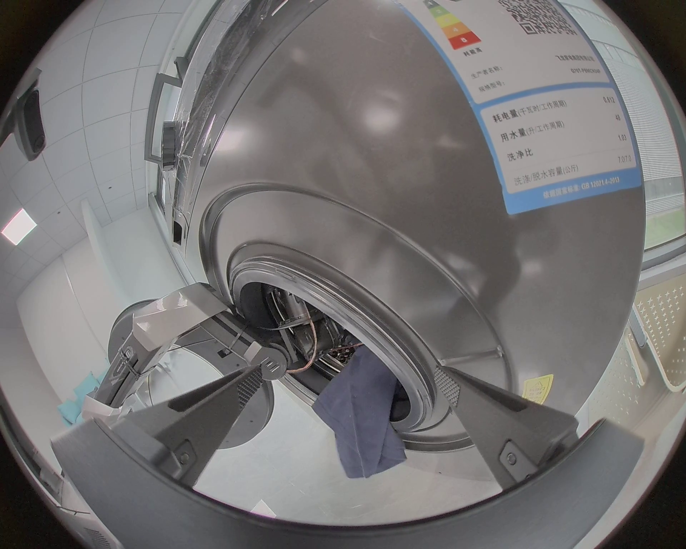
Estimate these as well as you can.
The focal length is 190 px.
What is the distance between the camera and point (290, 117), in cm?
7.2 cm
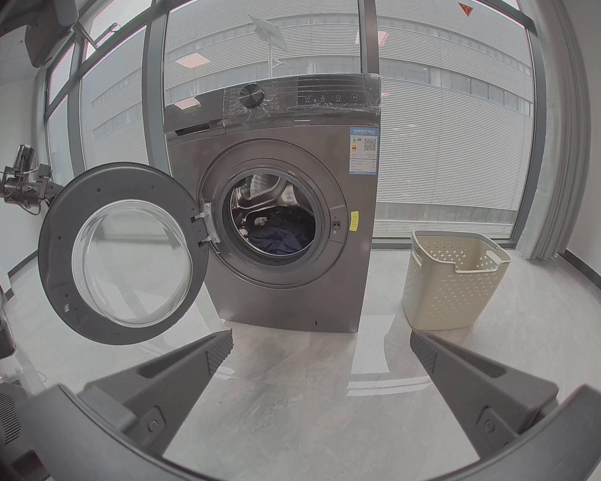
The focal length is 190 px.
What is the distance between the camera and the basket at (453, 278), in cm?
51.6 cm
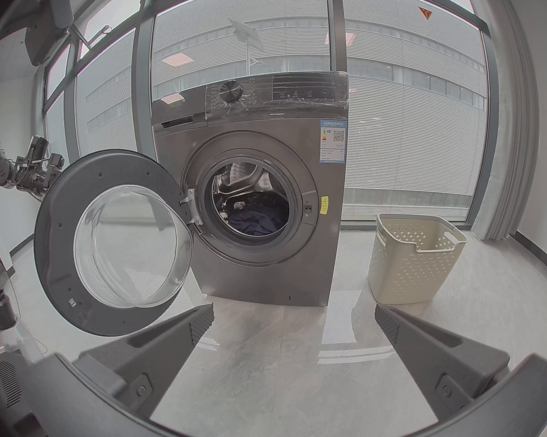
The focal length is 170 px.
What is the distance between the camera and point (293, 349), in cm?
53.6 cm
